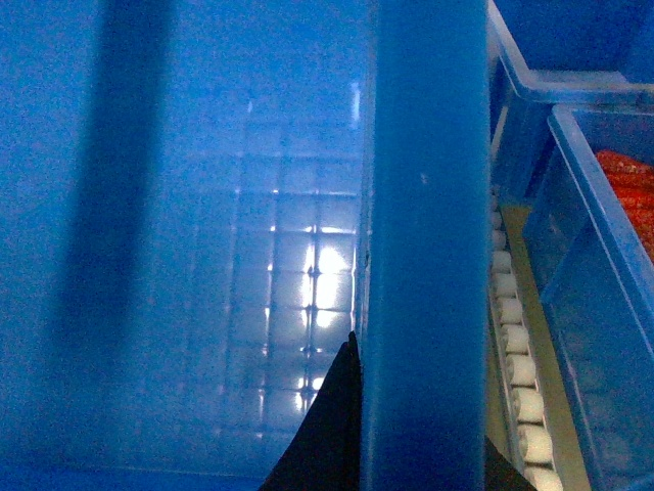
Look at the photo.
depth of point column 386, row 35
6 cm.
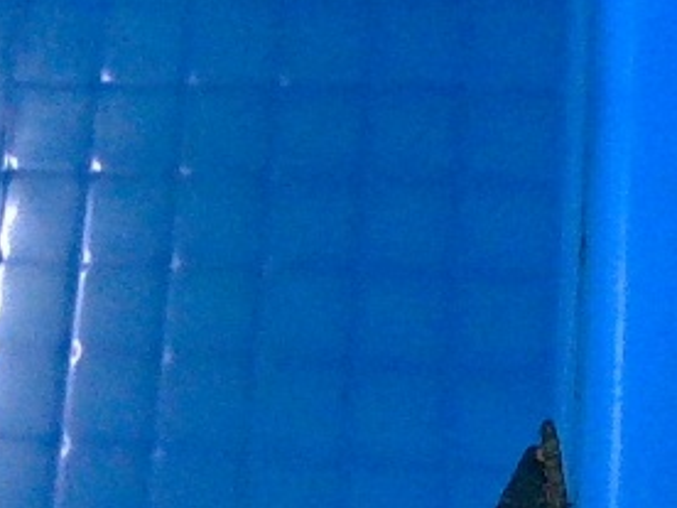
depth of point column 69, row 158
23 cm.
